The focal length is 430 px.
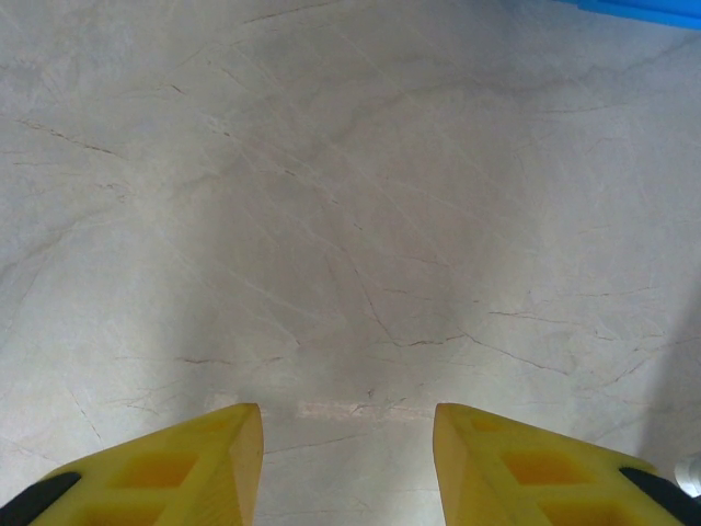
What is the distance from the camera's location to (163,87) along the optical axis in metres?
0.184

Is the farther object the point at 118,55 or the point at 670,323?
the point at 670,323

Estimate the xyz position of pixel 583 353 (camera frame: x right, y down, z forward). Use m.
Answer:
(0.123, 0.046, 0.219)

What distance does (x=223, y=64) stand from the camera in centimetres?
18.4

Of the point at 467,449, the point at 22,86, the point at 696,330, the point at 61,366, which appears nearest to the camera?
the point at 467,449

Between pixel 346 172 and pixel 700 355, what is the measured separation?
0.686 ft

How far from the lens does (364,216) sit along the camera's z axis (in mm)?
199

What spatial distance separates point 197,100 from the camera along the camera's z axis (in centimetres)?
18.6

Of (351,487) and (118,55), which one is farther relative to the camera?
(351,487)

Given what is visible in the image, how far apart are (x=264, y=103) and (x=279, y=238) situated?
0.060m

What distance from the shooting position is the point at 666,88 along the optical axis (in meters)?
0.199

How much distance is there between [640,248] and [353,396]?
0.527 feet

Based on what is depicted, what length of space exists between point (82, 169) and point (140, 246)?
41mm

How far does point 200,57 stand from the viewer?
18.3 cm

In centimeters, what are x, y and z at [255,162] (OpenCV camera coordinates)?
(-3.9, -4.5, 19.2)

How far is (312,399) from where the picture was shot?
0.698 feet

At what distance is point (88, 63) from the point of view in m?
0.180

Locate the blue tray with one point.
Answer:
(646, 7)
